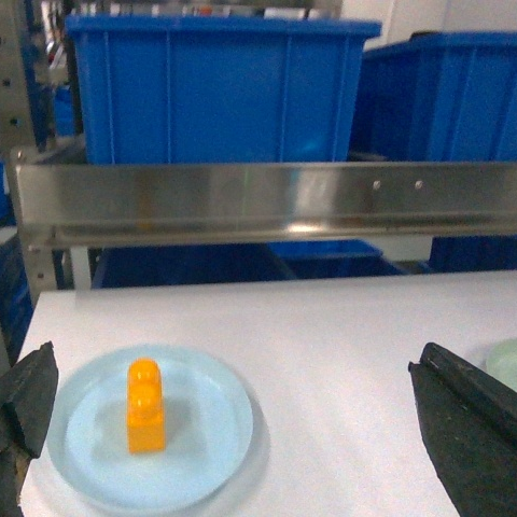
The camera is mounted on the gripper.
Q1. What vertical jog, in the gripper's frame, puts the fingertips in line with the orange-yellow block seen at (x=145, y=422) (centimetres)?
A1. 22.0 cm down

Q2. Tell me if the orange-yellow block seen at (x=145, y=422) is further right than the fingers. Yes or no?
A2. No

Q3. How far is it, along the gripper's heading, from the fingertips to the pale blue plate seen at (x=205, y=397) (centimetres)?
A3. Roughly 22.7 cm

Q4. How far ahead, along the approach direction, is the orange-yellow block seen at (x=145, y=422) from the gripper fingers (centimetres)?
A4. Roughly 16.8 cm

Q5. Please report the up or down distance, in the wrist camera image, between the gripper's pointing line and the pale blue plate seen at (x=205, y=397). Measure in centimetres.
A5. 25.5 cm down

